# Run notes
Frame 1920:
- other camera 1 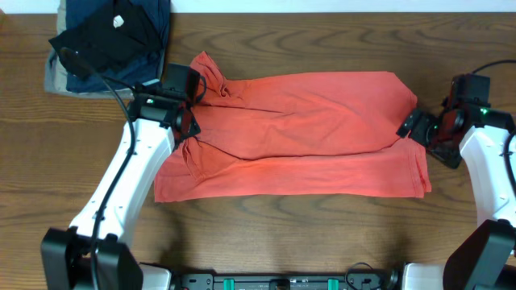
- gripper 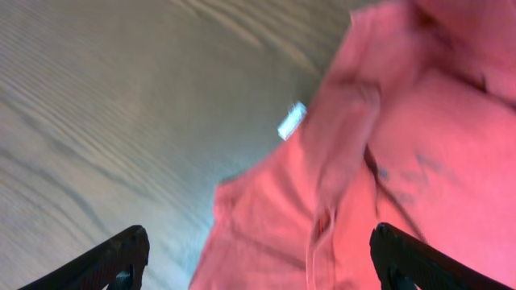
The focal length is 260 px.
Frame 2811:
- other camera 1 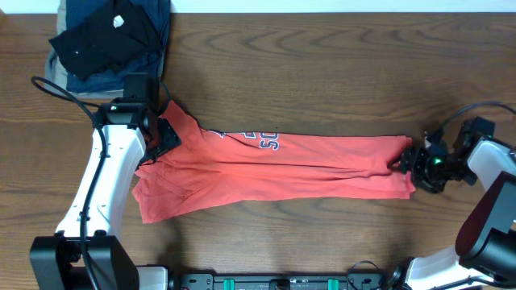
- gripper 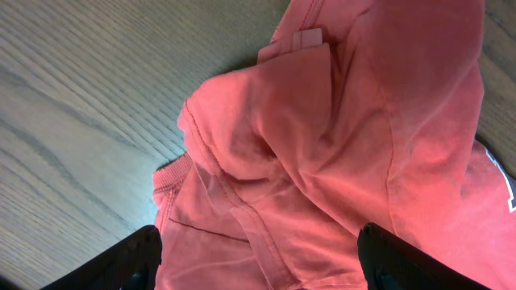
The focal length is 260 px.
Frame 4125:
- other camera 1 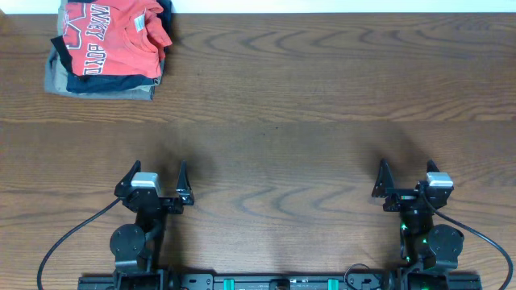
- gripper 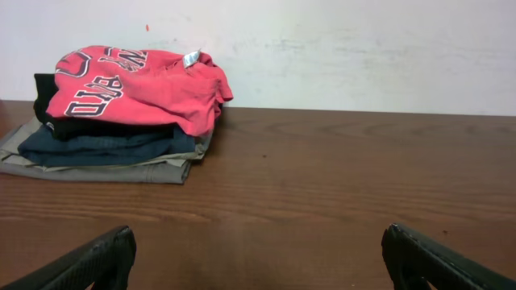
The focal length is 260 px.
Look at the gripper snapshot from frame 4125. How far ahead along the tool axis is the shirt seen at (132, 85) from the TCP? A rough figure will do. roughly 287 millimetres
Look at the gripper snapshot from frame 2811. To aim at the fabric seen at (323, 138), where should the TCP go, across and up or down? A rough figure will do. 41 millimetres right, then 2 millimetres up
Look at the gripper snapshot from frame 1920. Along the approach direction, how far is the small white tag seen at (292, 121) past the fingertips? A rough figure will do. roughly 147 millimetres
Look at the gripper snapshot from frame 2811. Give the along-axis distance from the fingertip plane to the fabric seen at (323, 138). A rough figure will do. roughly 83 millimetres
